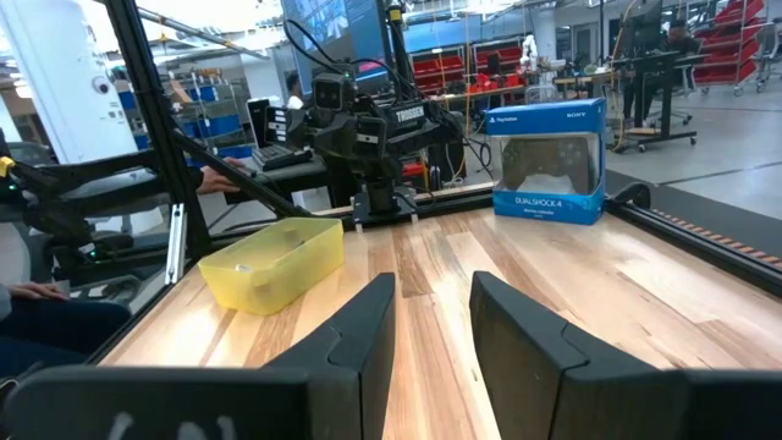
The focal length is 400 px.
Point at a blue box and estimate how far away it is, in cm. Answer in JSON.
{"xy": [550, 183], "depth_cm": 63.7}
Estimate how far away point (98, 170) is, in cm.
68.1
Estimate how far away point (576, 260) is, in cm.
50.2
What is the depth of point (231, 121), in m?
4.83
